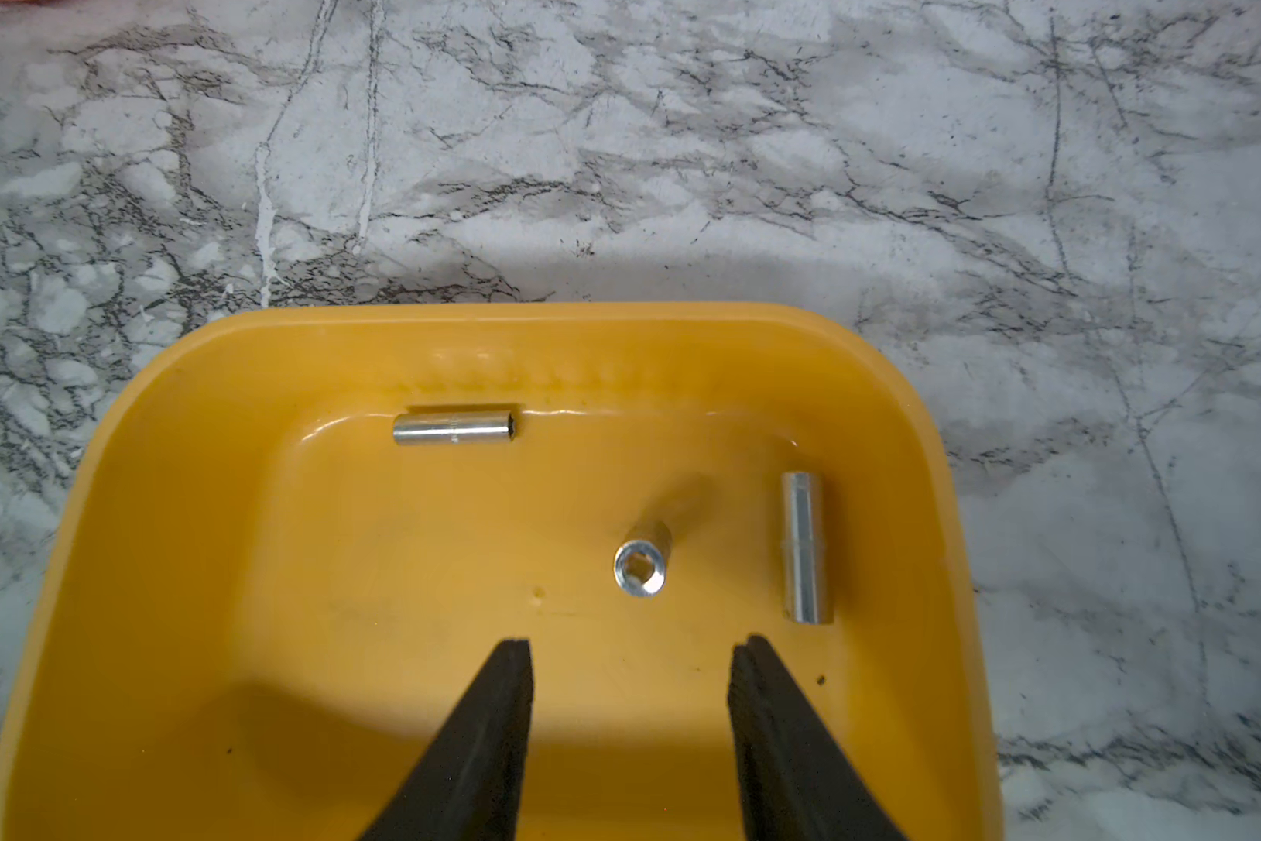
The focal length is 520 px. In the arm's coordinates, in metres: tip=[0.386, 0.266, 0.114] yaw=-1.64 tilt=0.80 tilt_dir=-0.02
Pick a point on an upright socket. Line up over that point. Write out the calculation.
Upright socket: pixel (646, 559)
Going straight down, the gripper lands at: (648, 627)
Gap right in the picture ≈ -0.001 m
Gap up in the picture ≈ 0.022 m
Picture right, in the arm's axes = (cos(yaw), sin(yaw)) = (cos(-1.64), sin(-1.64)) = (-0.069, -0.998)
Picture up, in the arm's axes = (-sin(yaw), cos(yaw)) = (0.998, -0.069)
Move = gap right * picture right + gap up * picture up = -0.001 * (-0.069, -0.998) + 0.022 * (0.998, -0.069) = (0.022, -0.001) m
Target = tip + move = (0.386, 0.266) + (0.022, -0.001) = (0.408, 0.265) m
Length of the move = sqrt(0.022^2 + (-0.001)^2) = 0.022 m
Lined up already (within 0.02 m)? 0.022 >= 0.02, so no
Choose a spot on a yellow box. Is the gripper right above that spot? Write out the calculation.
Yellow box: pixel (148, 442)
Going straight down, the gripper lands at: (648, 627)
Gap right in the picture ≈ -0.152 m
Gap up in the picture ≈ 0.051 m
Picture right, in the arm's axes = (cos(yaw), sin(yaw)) = (cos(-1.64), sin(-1.64)) = (-0.069, -0.998)
Picture up, in the arm's axes = (-sin(yaw), cos(yaw)) = (0.998, -0.069)
Move = gap right * picture right + gap up * picture up = -0.152 * (-0.069, -0.998) + 0.051 * (0.998, -0.069) = (0.061, 0.148) m
Target = tip + move = (0.386, 0.266) + (0.061, 0.148) = (0.447, 0.414) m
Length of the move = sqrt(0.061^2 + 0.148^2) = 0.160 m
Lined up (within 0.02 m)? 0.160 >= 0.02, so no
